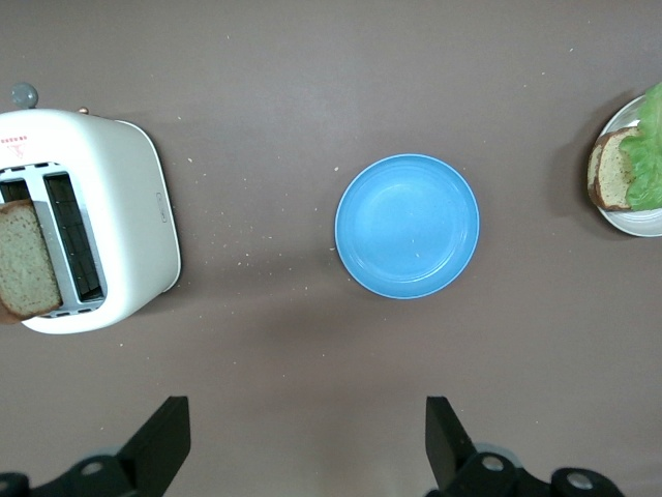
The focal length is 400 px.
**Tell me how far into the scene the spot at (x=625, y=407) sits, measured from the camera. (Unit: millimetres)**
644 mm

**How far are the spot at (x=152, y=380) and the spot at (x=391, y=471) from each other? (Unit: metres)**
0.403 m

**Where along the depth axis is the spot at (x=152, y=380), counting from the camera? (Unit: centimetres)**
59.6 cm

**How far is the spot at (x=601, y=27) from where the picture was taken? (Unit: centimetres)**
52.9 cm

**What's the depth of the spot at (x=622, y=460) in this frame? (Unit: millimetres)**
663 mm

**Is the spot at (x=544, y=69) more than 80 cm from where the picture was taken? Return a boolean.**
false

